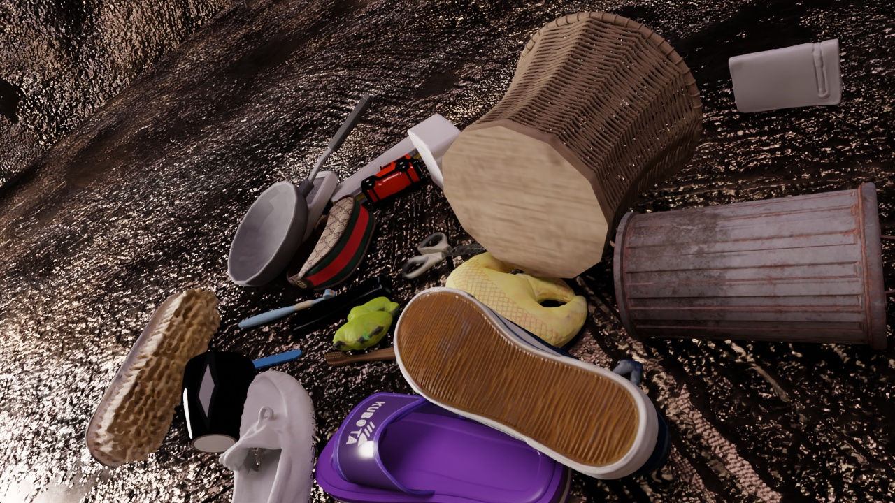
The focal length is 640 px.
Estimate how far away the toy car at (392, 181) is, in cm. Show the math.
Edges: (364, 196), (419, 164)
True span parallel to the image plane ≈ 10.0 cm
Span in the image = √((419 − 364)² + (196 − 164)²) = 64 px
Depth = focal length × true span ÷ span in the image = 640 × 10.0 ÷ 64 = 100.0 cm
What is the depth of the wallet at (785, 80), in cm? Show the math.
Edges: (733, 87), (841, 71)
True span parallel to the image plane ≈ 12.8 cm
Span in the image = √((841 − 733)² + (87 − 71)²) = 109 px
Depth = focal length × true span ÷ span in the image = 640 × 12.8 ÷ 109 = 75.2 cm
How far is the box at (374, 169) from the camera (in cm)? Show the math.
Edges: (331, 200), (413, 143)
True span parallel to the image plane ≈ 16.6 cm
Span in the image = √((413 − 331)² + (200 − 143)²) = 100 px
Depth = focal length × true span ÷ span in the image = 640 × 16.6 ÷ 100 = 106.2 cm
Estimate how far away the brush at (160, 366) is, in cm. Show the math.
Edges: (198, 288), (108, 466)
True span parallel to the image plane ≈ 27.1 cm
Span in the image = √((198 − 108)² + (466 − 288)²) = 199 px
Depth = focal length × true span ÷ span in the image = 640 × 27.1 ÷ 199 = 87.2 cm
